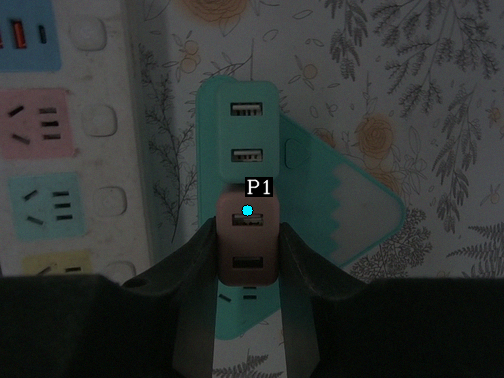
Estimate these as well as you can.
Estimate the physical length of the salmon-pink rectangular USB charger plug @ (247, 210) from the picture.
4.2 cm

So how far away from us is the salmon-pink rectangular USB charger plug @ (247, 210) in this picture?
12.3 cm

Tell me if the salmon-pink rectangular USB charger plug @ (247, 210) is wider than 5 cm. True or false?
false

